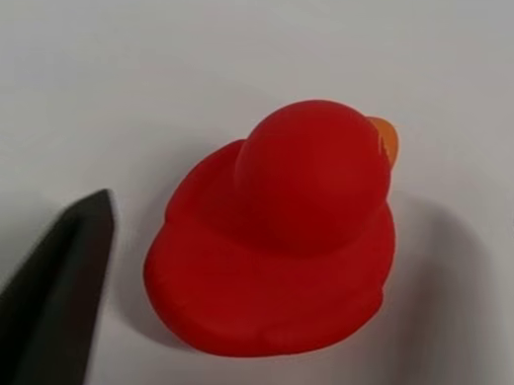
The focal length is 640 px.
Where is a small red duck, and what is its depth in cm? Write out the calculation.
Pixel: (269, 261)
Edge pixels: (265, 356), (273, 113)
Size in the image = sqrt((273 - 265)^2 + (356 - 113)^2) = 243 px
Physical size: about 4.4 cm
Distance from the camera = focal length * physical size / size in the image = 640 * 4.4 / 243 = 11.6 cm
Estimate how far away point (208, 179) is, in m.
0.127
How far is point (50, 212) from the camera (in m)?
0.148
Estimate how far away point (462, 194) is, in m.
0.145
